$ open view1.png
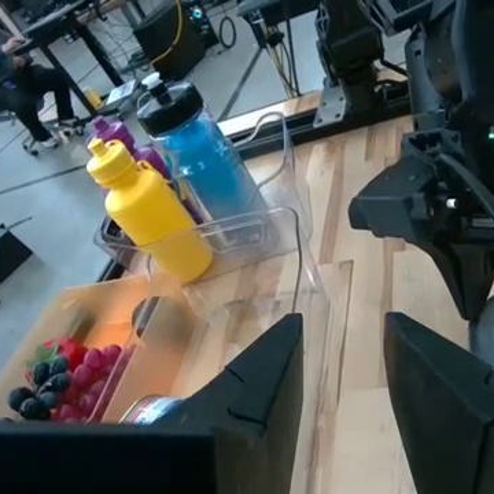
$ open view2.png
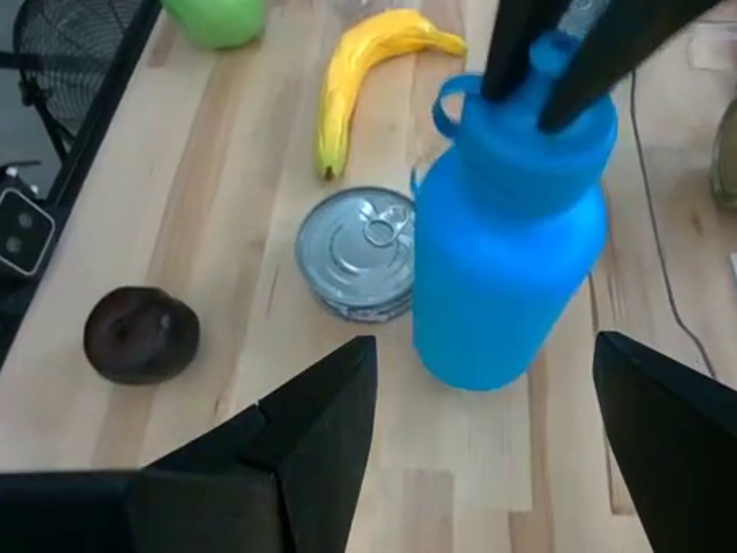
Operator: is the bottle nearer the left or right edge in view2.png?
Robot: right
